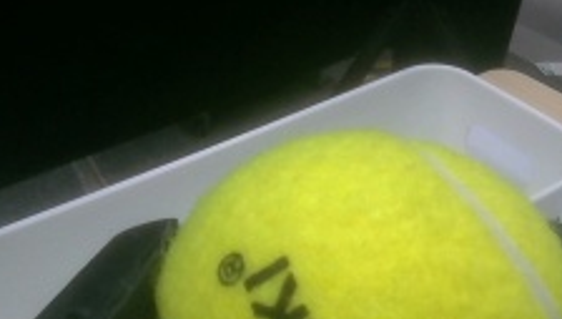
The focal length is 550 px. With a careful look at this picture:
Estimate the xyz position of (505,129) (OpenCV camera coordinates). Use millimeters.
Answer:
(105, -14, 251)

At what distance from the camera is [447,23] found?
4.671ft

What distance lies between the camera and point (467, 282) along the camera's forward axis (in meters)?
0.063

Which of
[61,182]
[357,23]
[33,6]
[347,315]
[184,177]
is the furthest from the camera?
[357,23]

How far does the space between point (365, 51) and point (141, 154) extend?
65.2 centimetres

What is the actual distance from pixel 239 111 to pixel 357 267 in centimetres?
150.6

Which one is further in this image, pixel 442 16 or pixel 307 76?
pixel 307 76

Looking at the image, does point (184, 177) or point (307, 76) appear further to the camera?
point (307, 76)

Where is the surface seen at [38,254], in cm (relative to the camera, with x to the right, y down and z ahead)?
(-9.0, 3.6, 20.4)

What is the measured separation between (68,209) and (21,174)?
121.2cm

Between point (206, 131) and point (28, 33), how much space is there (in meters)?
0.537

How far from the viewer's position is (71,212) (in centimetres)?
20.6

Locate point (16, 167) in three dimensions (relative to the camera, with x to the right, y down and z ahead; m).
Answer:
(-0.603, 0.020, 1.280)

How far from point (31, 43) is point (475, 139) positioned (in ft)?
3.531

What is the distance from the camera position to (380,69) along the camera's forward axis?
1697 mm

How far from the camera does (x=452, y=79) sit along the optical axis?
0.267 metres

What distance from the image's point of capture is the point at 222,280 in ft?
0.228

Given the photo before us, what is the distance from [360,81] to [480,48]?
12.66 inches

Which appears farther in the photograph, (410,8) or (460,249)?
(410,8)

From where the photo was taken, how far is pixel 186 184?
226 mm

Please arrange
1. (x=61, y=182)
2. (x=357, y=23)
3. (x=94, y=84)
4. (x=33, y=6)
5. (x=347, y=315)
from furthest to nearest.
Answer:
(x=357, y=23)
(x=61, y=182)
(x=94, y=84)
(x=33, y=6)
(x=347, y=315)

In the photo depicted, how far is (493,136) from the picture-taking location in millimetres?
259

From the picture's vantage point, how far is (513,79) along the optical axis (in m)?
0.484
